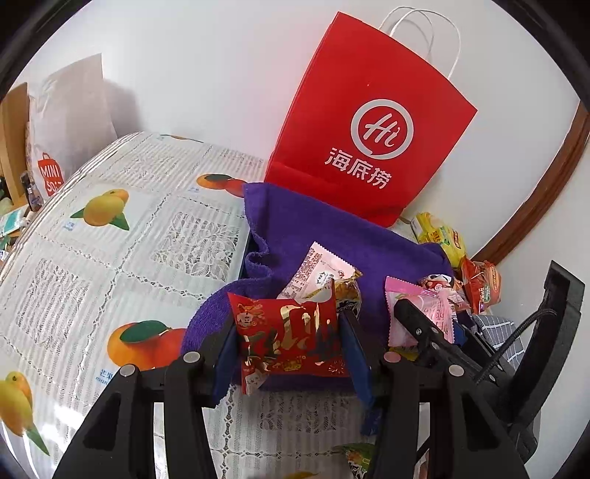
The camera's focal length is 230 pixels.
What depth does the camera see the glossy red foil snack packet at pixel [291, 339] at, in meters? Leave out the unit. 0.101
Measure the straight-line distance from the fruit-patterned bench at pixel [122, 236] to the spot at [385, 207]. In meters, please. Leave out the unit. 0.353
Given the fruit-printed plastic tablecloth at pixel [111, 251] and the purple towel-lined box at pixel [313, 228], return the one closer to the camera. fruit-printed plastic tablecloth
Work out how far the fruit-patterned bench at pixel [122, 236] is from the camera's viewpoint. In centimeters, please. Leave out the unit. 18.2
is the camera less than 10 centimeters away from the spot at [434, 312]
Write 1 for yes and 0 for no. 0
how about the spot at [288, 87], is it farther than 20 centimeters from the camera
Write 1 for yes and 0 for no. 1
